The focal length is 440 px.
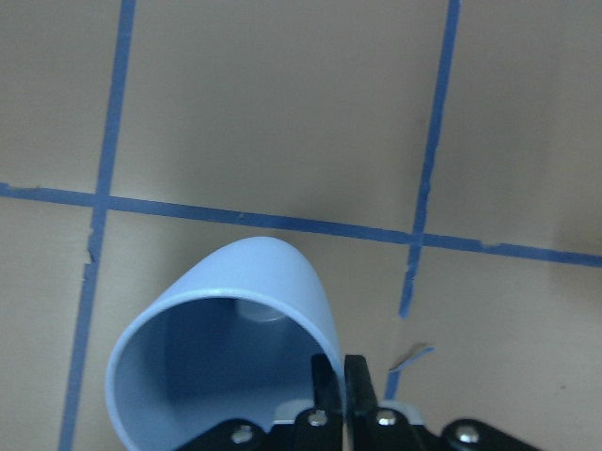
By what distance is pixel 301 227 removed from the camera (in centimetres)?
33.3

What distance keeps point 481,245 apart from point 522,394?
0.432 feet

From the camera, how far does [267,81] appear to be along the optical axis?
32.3cm

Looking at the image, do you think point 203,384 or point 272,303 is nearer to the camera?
point 272,303

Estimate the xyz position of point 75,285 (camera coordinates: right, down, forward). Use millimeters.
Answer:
(-165, 42, 315)

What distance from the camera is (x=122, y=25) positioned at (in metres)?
0.309

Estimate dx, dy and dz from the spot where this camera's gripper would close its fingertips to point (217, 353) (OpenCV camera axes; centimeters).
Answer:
(-5.3, 0.3, 4.7)

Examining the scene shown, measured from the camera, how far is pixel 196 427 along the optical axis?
0.162 m

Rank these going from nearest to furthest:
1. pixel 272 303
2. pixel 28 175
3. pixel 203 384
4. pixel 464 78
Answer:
pixel 272 303
pixel 203 384
pixel 28 175
pixel 464 78

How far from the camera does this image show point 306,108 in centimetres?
32.8

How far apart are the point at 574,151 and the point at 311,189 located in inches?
8.61

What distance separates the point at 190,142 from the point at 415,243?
0.188 m

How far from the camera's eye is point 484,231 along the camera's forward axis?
350 mm

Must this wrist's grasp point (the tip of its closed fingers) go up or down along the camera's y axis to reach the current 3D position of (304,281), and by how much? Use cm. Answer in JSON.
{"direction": "up", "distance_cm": 3.5}

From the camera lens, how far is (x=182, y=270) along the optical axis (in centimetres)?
32.4

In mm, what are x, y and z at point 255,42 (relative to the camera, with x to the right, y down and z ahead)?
(-35, -136, 320)

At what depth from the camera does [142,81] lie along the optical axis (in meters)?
0.313

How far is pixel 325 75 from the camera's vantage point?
32.8 cm

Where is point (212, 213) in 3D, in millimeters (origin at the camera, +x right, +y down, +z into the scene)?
(-68, -10, 324)

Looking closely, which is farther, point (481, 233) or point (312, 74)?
point (481, 233)

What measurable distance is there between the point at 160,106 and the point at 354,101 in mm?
143

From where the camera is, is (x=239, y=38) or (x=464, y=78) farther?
(x=464, y=78)

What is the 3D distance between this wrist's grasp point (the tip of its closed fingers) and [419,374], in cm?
21.6

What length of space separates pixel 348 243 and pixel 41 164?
0.229 m

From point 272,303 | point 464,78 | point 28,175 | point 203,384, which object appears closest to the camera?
point 272,303

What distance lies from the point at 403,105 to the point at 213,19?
0.505 feet

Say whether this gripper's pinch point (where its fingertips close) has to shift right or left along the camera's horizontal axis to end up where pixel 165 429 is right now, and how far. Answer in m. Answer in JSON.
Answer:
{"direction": "left", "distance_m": 0.061}
